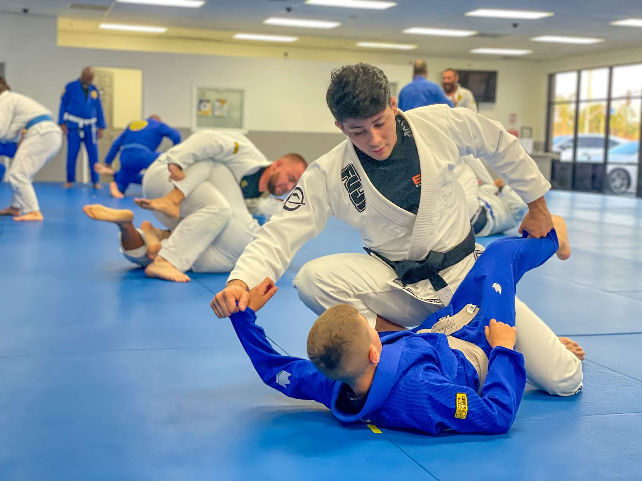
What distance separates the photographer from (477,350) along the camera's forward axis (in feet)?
7.33

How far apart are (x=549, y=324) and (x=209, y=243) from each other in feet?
7.66

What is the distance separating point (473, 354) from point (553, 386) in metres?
0.35

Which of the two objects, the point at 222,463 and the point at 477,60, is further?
the point at 477,60

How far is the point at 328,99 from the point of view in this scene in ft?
7.49

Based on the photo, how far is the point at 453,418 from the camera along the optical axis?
1.96 meters

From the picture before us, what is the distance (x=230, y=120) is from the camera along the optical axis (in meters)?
16.6

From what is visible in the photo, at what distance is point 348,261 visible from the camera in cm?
261

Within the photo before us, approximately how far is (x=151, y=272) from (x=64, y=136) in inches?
427

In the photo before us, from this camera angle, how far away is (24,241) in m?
5.88

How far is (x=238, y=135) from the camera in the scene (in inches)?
189

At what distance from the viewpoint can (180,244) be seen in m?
4.56

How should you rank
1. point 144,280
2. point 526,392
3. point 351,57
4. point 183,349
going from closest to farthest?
point 526,392 < point 183,349 < point 144,280 < point 351,57

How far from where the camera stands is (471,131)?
2.61 metres

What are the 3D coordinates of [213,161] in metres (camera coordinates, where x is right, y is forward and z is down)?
(-0.77, 4.82, -0.57)

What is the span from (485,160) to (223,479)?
171 cm

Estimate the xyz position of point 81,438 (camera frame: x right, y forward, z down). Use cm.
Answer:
(-69, 194, 57)

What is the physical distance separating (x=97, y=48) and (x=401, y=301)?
49.2ft

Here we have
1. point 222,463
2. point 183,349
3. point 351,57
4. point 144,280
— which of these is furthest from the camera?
point 351,57

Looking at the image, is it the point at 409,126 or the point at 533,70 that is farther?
the point at 533,70

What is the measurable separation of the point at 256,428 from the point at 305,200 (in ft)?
2.75

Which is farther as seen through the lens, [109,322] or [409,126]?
[109,322]

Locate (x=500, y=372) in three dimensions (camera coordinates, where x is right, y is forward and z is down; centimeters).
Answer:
(54, 203, 40)
